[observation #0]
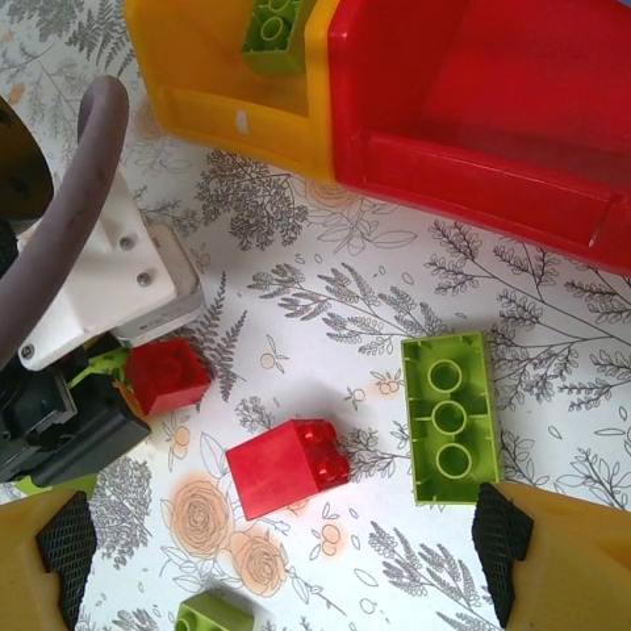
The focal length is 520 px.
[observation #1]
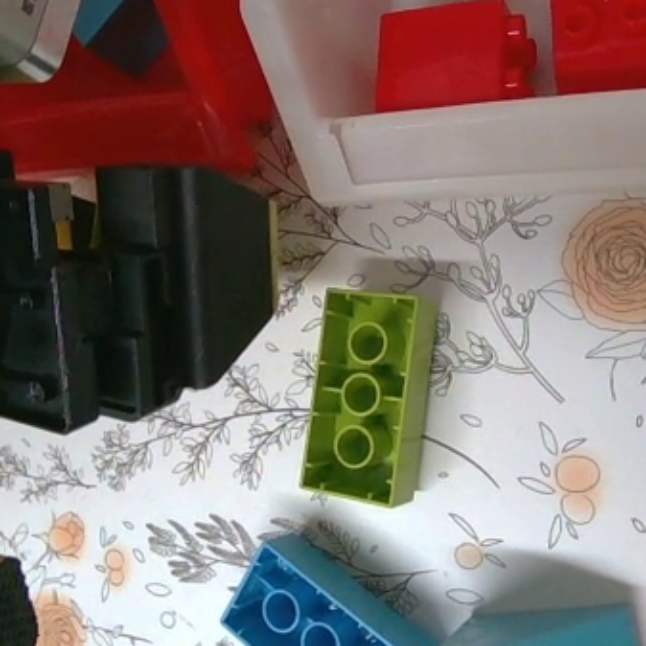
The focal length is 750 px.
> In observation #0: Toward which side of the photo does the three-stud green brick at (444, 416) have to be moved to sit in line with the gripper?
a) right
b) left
b
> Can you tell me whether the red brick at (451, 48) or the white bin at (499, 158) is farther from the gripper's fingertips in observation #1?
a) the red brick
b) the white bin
a
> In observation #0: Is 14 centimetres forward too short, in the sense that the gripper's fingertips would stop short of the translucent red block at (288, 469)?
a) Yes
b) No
b
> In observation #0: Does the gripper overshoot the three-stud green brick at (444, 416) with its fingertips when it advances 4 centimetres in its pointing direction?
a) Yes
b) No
b
